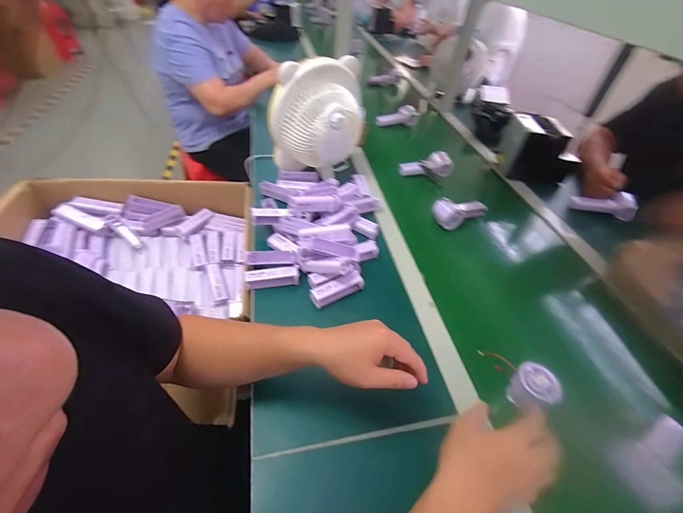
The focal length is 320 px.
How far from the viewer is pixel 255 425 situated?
0.452 metres

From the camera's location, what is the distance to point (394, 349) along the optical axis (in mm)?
391

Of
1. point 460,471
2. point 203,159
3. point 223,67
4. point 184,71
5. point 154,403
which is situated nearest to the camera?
point 460,471

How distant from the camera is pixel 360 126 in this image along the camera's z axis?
1013mm

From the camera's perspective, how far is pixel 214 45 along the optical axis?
1.236 meters

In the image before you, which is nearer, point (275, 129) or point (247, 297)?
point (247, 297)

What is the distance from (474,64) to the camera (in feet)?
4.123

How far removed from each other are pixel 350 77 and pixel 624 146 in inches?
36.49

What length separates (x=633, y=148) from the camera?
990 millimetres

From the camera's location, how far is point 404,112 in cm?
117.3

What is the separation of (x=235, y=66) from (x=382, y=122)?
673 millimetres

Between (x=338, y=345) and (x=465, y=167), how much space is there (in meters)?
0.954

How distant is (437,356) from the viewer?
0.547 m

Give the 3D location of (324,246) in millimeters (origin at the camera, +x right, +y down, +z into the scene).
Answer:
(-33, -19, 608)

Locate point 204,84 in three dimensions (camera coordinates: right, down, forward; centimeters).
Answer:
(-48.8, -61.1, 112.7)

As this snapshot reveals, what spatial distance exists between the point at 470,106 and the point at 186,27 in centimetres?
110.5

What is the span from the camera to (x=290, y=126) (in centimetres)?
76.2

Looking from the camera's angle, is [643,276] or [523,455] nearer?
[523,455]

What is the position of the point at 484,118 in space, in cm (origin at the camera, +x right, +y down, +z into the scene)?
(50.7, -48.8, 112.3)

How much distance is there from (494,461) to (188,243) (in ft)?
2.535

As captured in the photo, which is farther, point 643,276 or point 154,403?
point 643,276

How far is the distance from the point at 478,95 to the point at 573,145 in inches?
17.07

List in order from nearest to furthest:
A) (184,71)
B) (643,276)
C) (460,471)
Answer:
(460,471) < (643,276) < (184,71)
